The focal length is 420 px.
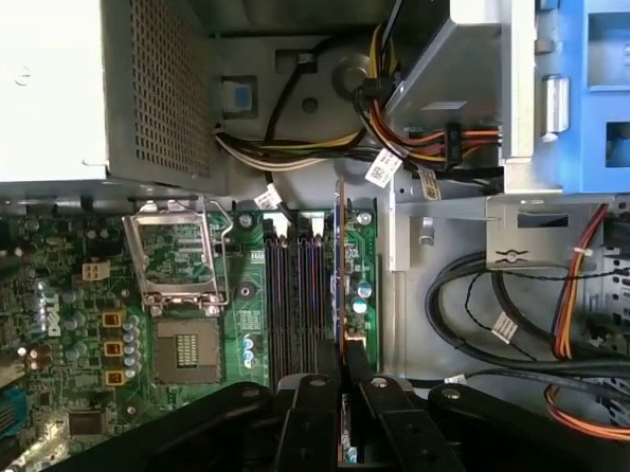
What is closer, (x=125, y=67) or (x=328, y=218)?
(x=125, y=67)

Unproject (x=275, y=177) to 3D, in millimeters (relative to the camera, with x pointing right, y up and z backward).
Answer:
(-24, 37, -261)

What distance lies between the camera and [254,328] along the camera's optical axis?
0.848 ft

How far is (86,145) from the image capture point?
0.363 feet

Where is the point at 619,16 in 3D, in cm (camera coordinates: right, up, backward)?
(7.3, 5.2, -10.0)

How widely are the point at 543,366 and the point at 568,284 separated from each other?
0.061m

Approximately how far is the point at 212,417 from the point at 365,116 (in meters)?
0.152

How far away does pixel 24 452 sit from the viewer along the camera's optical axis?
263mm

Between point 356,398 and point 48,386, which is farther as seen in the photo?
point 48,386

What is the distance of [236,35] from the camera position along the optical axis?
0.845 ft

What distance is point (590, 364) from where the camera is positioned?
22.9 cm

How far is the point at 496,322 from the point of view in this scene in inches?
10.74

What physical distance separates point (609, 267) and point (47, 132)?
306mm

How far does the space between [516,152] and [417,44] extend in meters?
0.062

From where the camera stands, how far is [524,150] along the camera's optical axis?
107mm

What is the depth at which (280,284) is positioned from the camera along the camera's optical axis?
0.252m

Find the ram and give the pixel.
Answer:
[341,287]

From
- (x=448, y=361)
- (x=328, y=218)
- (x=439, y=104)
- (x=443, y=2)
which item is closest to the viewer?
(x=443, y=2)
